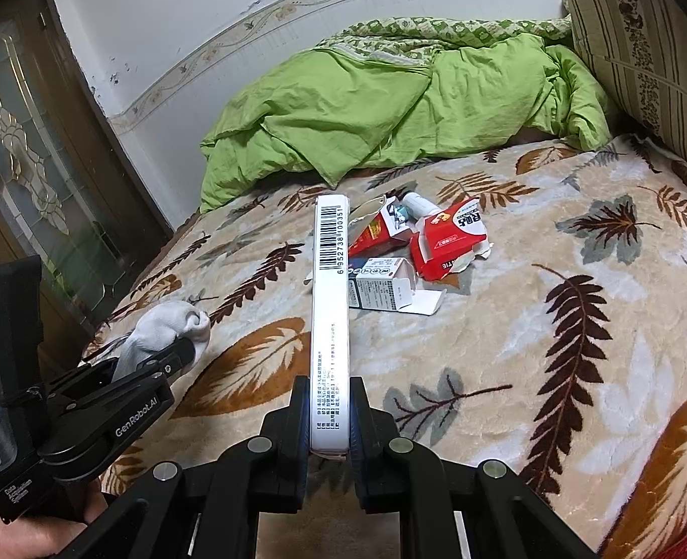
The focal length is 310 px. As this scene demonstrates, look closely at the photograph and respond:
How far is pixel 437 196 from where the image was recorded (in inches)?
17.55

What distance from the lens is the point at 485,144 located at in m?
0.540

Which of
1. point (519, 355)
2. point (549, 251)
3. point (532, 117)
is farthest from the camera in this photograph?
point (532, 117)

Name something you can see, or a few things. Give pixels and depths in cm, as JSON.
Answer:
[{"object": "glove", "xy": [169, 331], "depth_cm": 19.4}, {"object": "blanket", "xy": [556, 359], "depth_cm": 17.6}, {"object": "medicine box", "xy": [330, 308], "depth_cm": 11.4}]

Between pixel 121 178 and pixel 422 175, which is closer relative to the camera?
pixel 422 175

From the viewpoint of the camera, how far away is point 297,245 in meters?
0.459

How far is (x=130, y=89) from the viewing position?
0.856 metres

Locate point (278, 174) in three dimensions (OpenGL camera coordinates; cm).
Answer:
(-16.5, 27.8, -76.3)

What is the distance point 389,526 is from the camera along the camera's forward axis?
13.6cm

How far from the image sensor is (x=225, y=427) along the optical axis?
228 millimetres

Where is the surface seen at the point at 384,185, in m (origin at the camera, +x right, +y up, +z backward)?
(0.076, 0.172, -0.542)

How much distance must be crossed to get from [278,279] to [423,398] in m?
0.263

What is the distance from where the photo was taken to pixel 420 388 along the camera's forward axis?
0.206 m

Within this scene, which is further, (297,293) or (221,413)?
(297,293)

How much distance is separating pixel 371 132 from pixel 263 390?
52.8cm

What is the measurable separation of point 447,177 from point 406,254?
228mm

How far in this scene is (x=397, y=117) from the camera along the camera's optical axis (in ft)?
1.878

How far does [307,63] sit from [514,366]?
0.769m
